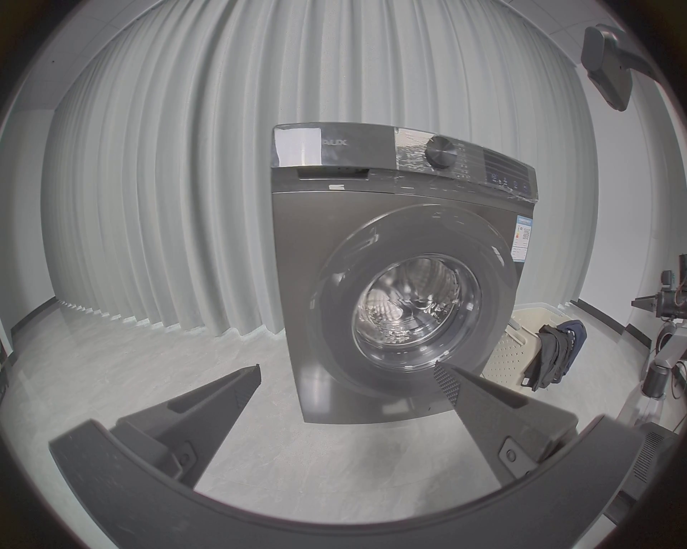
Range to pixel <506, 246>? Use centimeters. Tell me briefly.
From where the picture was taken, pixel <506, 246> is about 29.0 centimeters away.
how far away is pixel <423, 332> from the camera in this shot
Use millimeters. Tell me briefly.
Pixel <423, 332> lies at roughly 490 millimeters from the camera.
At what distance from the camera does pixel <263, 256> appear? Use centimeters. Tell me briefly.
The range from the camera to pixel <263, 256> is 84.2 centimeters.
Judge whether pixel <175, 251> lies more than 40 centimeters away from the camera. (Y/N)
Y.
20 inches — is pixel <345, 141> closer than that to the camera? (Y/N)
Y.
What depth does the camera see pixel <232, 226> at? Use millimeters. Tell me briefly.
From where the picture was taken, pixel <232, 226> is about 809 millimeters away.
